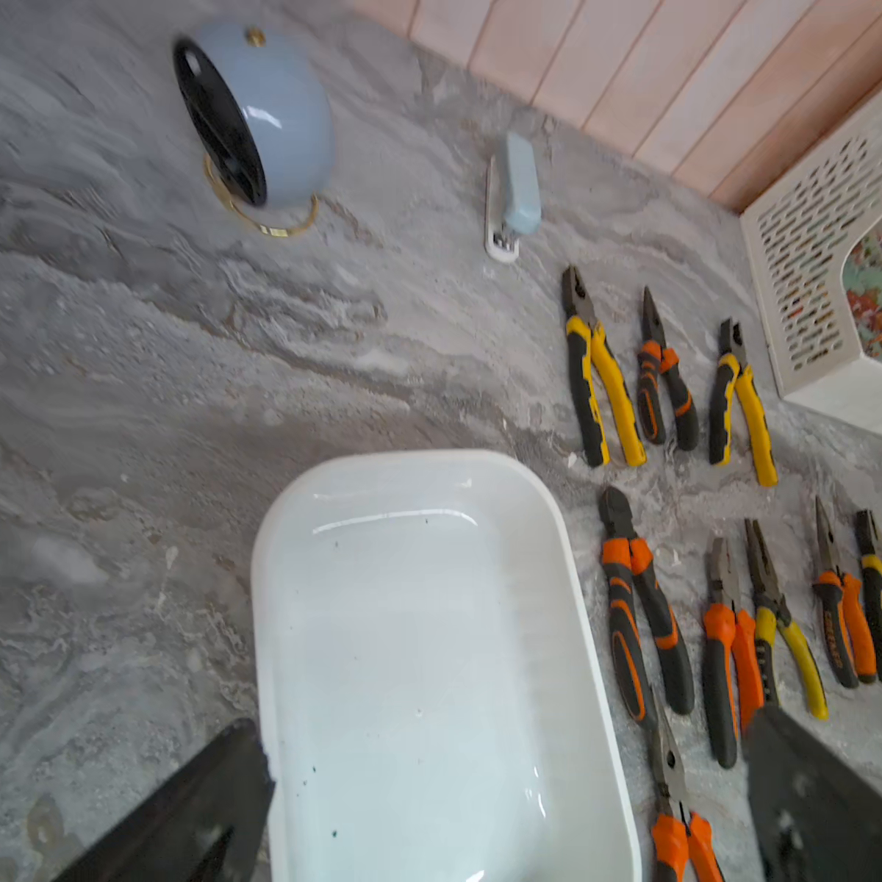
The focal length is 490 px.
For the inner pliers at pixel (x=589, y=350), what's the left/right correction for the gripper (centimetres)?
right: 6.9 cm
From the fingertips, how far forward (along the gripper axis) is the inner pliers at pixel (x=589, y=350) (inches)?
13.4 in
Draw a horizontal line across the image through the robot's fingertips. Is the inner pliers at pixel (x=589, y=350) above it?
yes
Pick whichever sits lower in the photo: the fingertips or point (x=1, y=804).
point (x=1, y=804)
